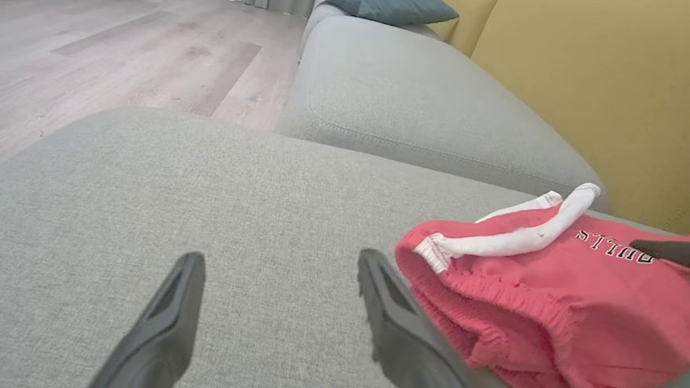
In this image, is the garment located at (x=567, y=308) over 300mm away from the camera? no
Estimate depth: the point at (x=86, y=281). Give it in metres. 0.198m
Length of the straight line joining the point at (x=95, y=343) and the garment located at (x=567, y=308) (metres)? 0.237m
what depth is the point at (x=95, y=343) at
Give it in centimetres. 17.1cm
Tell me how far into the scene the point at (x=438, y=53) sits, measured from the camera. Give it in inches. 48.7in
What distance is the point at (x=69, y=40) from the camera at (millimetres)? 1563mm
